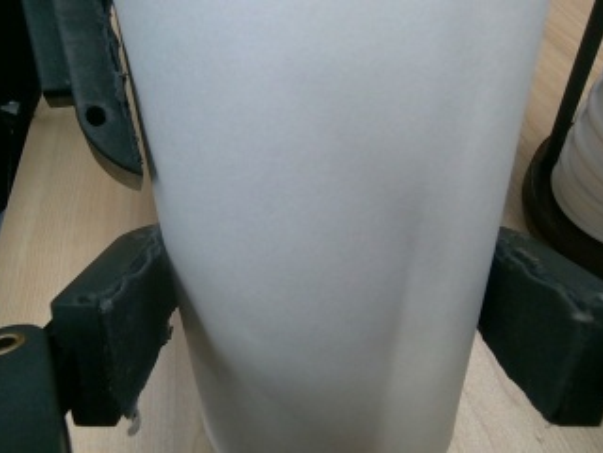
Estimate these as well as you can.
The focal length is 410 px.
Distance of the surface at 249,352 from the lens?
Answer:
Approximately 2.9 inches
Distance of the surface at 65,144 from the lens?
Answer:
Approximately 11.6 inches
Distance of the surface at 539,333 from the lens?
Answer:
Approximately 2.9 inches
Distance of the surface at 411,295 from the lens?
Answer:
Approximately 2.6 inches
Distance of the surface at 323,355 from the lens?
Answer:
Approximately 2.8 inches
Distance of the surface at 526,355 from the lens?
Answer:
Approximately 3.0 inches
